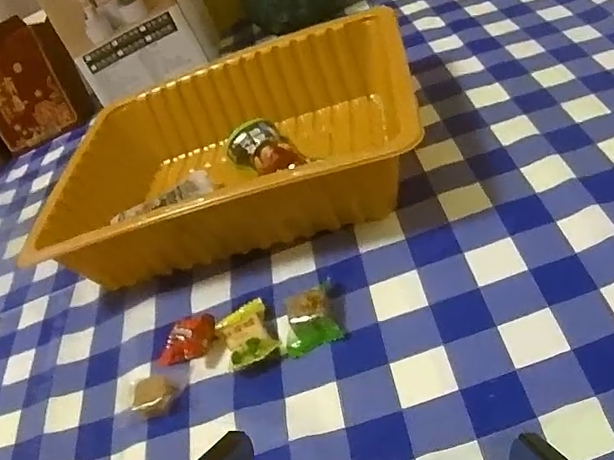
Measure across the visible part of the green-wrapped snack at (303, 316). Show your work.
Real span ~ 3.0 cm
Opposite edges: (295, 296), (317, 347)
Span in the image = sqrt((317 - 295)**2 + (347 - 296)**2) = 56 px
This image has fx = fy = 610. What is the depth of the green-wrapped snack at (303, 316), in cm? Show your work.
Distance from the camera = focal length * real span / span in the image = 610 * 3.0 / 56 = 32.7 cm
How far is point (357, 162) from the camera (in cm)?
30.6
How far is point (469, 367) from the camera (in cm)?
27.7
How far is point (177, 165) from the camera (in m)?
0.496
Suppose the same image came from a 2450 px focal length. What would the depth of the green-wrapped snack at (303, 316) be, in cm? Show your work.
Distance from the camera = focal length * real span / span in the image = 2450 * 3.0 / 56 = 131.2 cm
